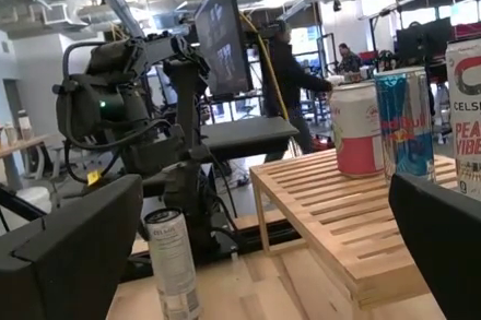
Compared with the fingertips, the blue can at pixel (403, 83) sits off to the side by 6.5 inches to the right.
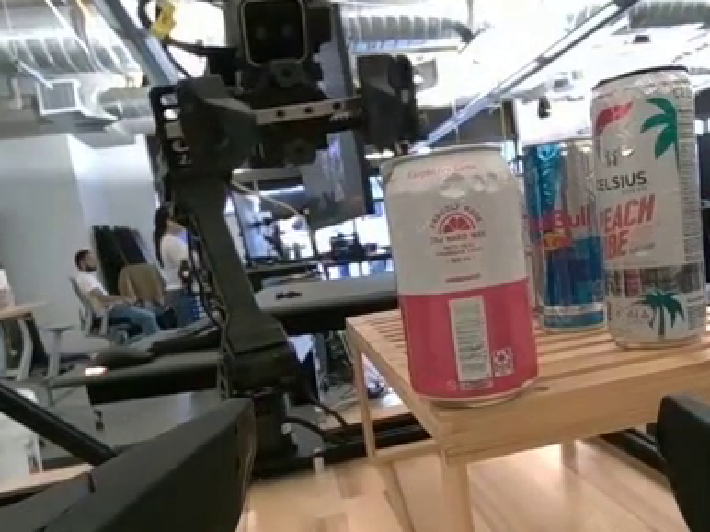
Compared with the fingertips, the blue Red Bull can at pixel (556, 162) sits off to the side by 3.6 inches to the right.
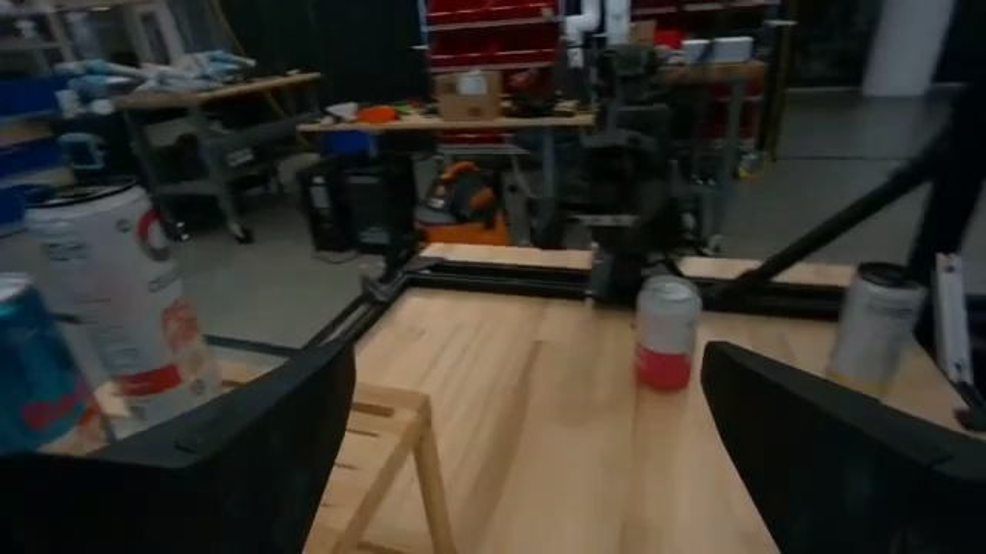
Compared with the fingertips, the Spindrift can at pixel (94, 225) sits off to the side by 8.9 inches to the left.
